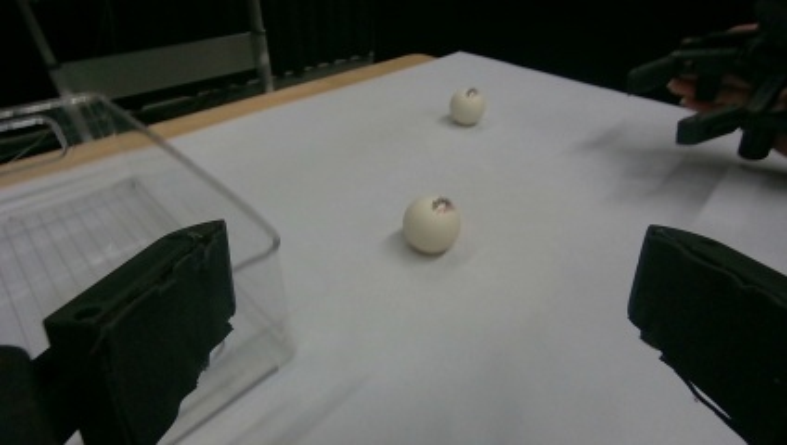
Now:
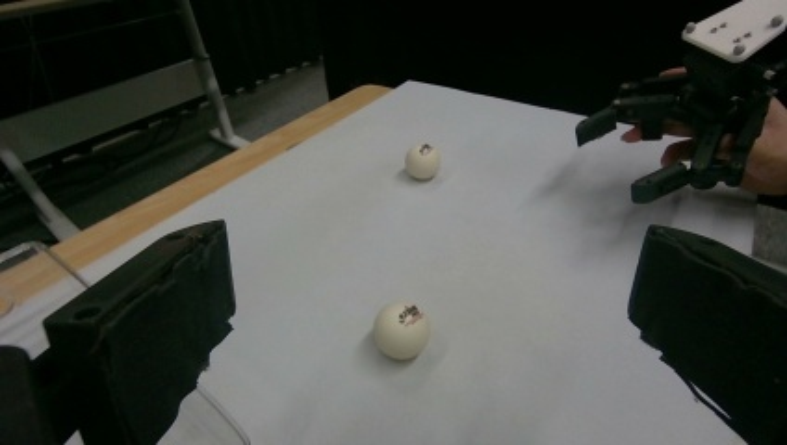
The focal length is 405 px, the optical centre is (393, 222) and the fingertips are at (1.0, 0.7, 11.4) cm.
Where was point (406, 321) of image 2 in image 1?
[439, 209]
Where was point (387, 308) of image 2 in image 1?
[420, 198]
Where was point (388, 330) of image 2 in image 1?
[420, 216]
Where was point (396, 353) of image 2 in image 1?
[424, 244]
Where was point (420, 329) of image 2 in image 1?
[451, 220]
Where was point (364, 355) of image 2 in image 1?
[391, 247]
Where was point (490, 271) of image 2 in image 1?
[524, 201]
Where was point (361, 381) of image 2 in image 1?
[386, 269]
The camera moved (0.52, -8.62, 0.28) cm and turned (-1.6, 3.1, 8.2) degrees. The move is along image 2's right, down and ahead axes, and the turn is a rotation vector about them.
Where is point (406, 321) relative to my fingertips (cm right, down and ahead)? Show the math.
In image 1: (439, 209)
Lens distortion: small
With the camera's turn undone = (439, 209) rotated by (1.6, -3.1, -8.2) degrees = (414, 193)
Parallax in y = 193 - 321 = -128 px
Pixels from centre = 193 - 222 = -29 px
Depth = (focal length * move down - pixels from centre * move ahead) / parallax = (405 * (-8.62) - (-29) * 0.28) / (-128) = (-3491.1 - (-8.12)) / (-128) = -3482.98 / (-128) = 27.2 cm
Right of the camera = (x - centre x) * depth / focal length = (406 - 393) * 27.2 / 405 = 0.9 cm
Down from the camera = (y - centre y) * depth / focal length = (321 - 222) * 27.2 / 405 = 6.6 cm
From the fingertips = (right, down, depth) - fingertips = (0.9, 6.6, 27.2) - (1.0, 0.7, 11.4) = (-0.1, 5.9, 15.8) cm
Is that point where the fingertips would close? no
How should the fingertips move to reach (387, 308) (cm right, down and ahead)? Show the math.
In image 1: (420, 198)
Lens distortion: small
With the camera's turn undone = (420, 198) rotated by (1.6, -3.1, -8.2) degrees = (394, 185)
Parallax in y = 185 - 308 = -123 px
Pixels from centre = 185 - 222 = -37 px
Depth = (focal length * move down - pixels from centre * move ahead) / parallax = (405 * (-8.62) - (-37) * 0.28) / (-123) = (-3491.1 - (-10.36)) / (-123) = -3480.74 / (-123) = 28.3 cm
Right of the camera = (x - centre x) * depth / focal length = (387 - 393) * 28.3 / 405 = -0.4 cm
Down from the camera = (y - centre y) * depth / focal length = (308 - 222) * 28.3 / 405 = 6.0 cm
From the fingertips = (right, down, depth) - fingertips = (-0.4, 6.0, 28.3) - (1.0, 0.7, 11.4) = (-1.4, 5.3, 16.9) cm
Is that point where the fingertips would close? no
